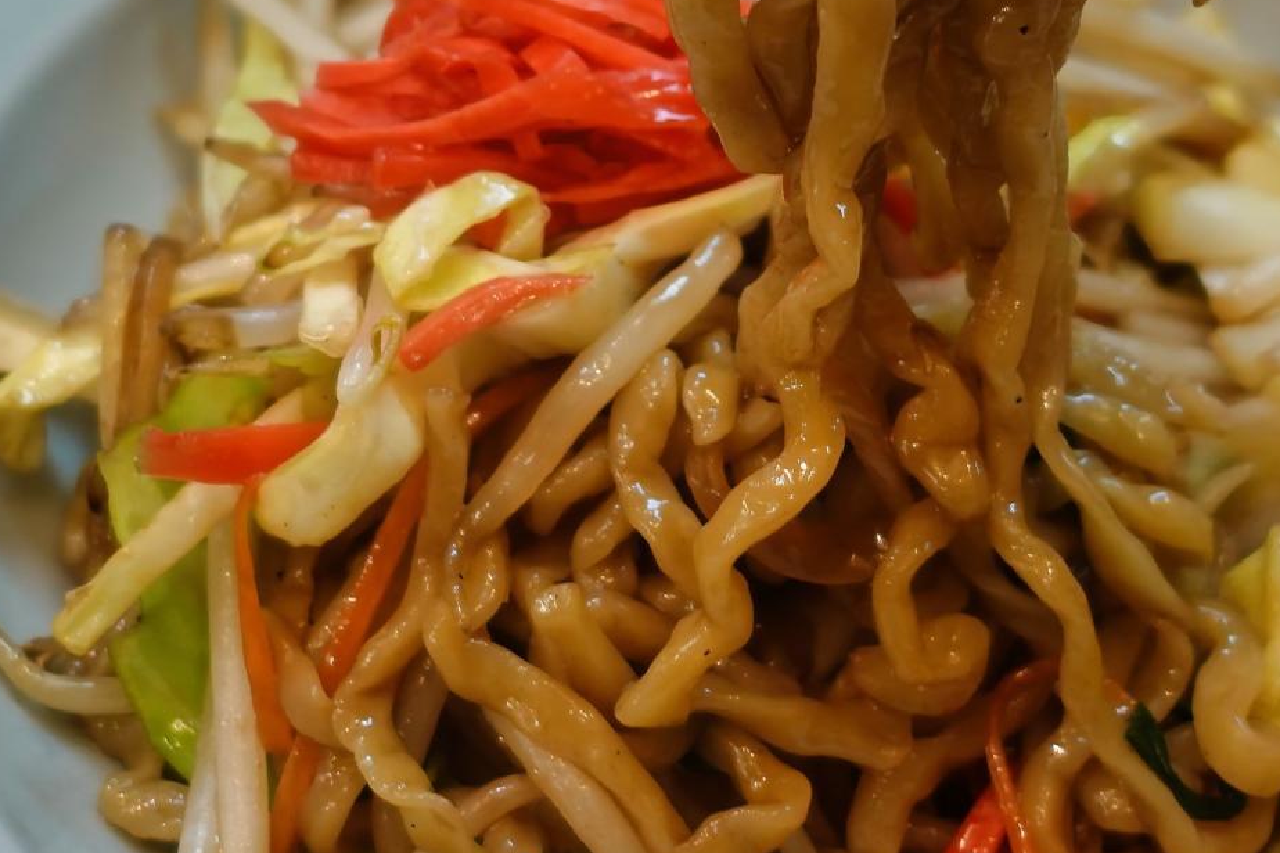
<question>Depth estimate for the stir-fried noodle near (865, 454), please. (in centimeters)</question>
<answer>Around 18.7 centimeters</answer>
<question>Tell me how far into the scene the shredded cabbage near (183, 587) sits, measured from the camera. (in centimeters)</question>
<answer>Around 20.1 centimeters</answer>
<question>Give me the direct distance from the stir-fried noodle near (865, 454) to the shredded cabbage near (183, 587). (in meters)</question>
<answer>Around 0.069 meters</answer>
